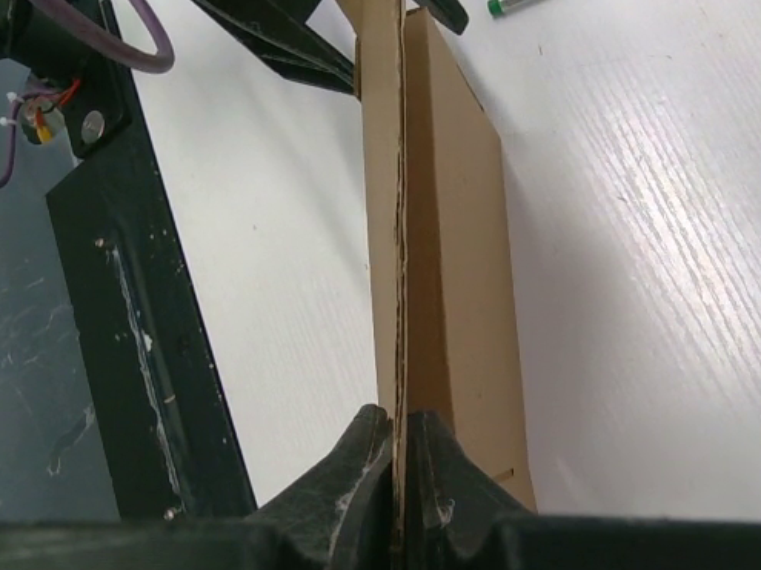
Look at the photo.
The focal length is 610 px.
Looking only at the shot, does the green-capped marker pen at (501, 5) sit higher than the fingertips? Yes.
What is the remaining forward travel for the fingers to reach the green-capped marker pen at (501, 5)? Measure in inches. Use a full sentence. The along-axis distance from the fingertips to the green-capped marker pen at (501, 5) works out to 12.2 inches.
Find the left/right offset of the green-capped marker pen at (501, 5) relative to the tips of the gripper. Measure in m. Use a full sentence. The sideways correction needed to align the end effector with the green-capped marker pen at (501, 5) is 0.056 meters to the right.
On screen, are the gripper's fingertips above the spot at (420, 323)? No.
